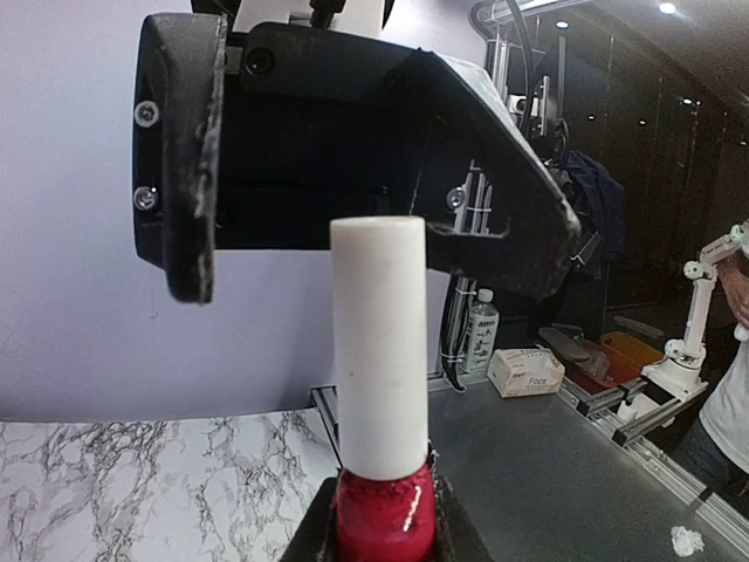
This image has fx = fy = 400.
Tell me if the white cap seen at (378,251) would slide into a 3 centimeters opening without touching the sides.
Yes.
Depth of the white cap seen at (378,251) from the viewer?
2.2 inches.
